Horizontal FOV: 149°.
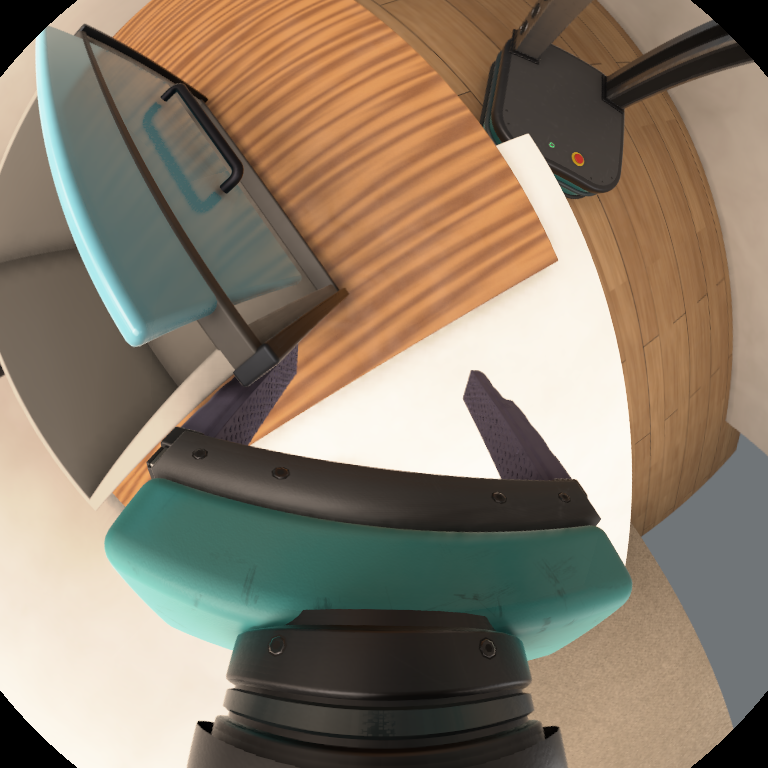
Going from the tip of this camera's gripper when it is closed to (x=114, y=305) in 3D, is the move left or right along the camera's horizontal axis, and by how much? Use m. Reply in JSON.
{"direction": "left", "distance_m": 0.074}

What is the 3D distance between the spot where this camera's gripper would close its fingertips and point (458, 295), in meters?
0.157

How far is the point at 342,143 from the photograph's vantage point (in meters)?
0.240

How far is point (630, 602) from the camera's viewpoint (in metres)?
0.915

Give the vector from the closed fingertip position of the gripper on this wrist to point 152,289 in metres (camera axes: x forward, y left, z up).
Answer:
(-0.140, 0.070, 0.020)

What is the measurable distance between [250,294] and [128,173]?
8.6 cm

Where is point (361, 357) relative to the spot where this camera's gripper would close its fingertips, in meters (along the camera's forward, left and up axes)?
(0.132, 0.025, 0.021)

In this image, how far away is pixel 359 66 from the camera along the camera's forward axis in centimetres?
19.4

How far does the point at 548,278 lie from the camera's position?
0.333 metres

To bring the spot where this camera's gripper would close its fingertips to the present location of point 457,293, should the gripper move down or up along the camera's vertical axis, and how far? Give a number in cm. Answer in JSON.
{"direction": "up", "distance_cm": 9.0}

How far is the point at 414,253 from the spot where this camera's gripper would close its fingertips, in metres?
0.157

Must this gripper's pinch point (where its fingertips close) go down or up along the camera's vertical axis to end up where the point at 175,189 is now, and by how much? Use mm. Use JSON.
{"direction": "up", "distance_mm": 85}

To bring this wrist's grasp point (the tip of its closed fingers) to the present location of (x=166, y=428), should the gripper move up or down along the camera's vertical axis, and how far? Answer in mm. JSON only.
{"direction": "down", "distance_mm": 32}

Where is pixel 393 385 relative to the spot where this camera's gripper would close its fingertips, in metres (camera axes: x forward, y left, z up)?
(0.191, -0.013, -0.011)

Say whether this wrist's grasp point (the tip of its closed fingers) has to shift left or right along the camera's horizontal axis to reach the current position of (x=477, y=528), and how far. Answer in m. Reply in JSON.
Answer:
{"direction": "right", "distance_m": 0.023}

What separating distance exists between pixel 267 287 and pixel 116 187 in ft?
0.319

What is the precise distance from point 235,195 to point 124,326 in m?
0.163

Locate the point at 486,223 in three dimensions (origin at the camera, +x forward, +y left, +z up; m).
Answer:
(0.274, -0.111, 0.173)

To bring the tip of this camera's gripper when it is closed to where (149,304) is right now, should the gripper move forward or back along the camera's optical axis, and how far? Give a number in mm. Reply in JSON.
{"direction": "back", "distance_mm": 143}

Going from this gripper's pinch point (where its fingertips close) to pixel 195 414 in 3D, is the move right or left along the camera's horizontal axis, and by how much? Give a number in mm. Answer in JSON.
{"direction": "left", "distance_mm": 74}
